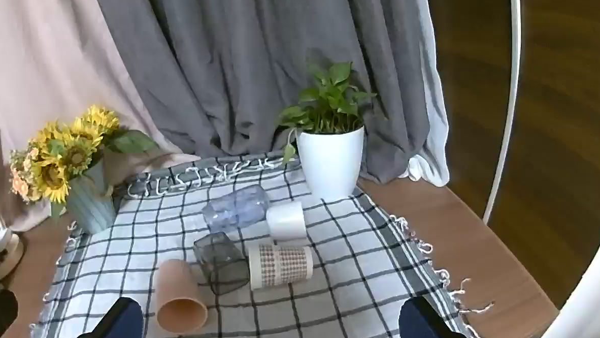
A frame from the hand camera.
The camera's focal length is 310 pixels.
the white plant pot near (x=331, y=159) depth value: 59.2 centimetres
object width the white plant pot near (x=331, y=159): 12.1 centimetres
depth of the white cup near (x=286, y=219): 53.7 centimetres
